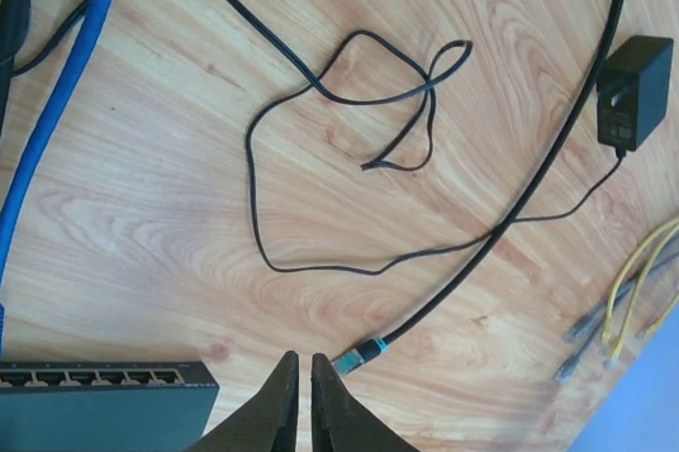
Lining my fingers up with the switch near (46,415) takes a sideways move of 12.0 centimetres left.
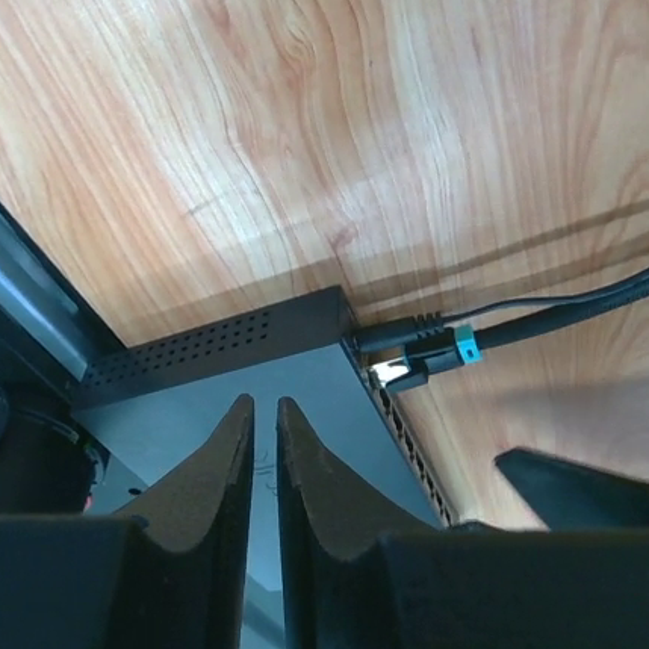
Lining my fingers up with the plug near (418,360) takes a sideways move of 4.8 centimetres right.
